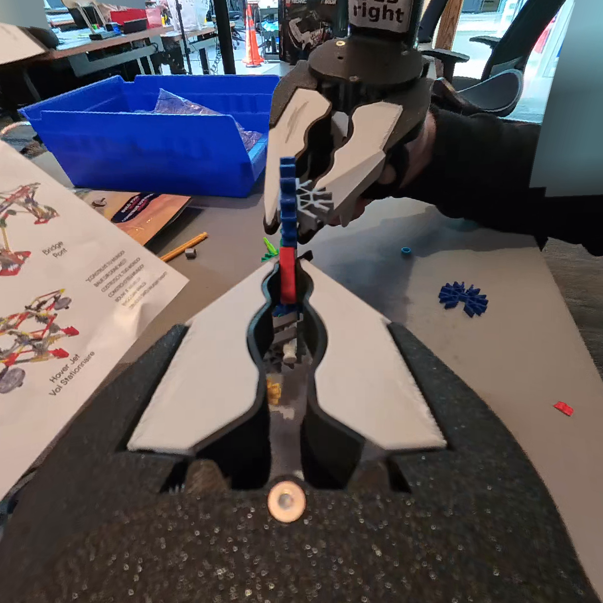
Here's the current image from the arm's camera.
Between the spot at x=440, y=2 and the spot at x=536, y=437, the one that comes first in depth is the spot at x=536, y=437.
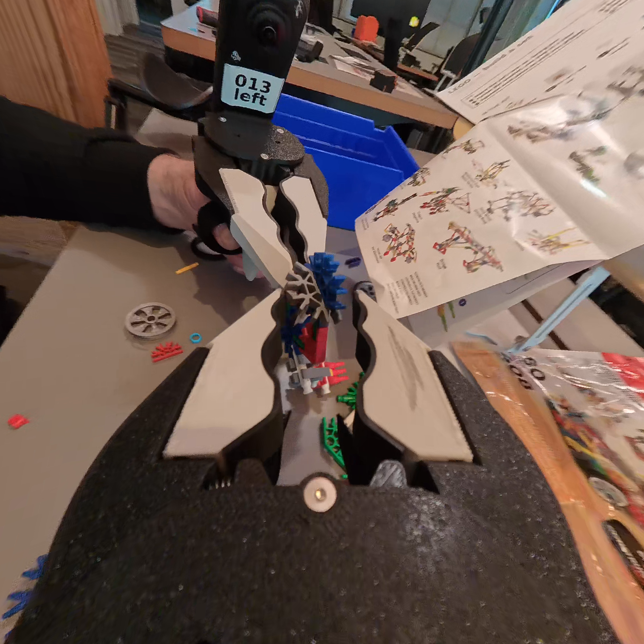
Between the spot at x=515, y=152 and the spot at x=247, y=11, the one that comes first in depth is the spot at x=247, y=11.
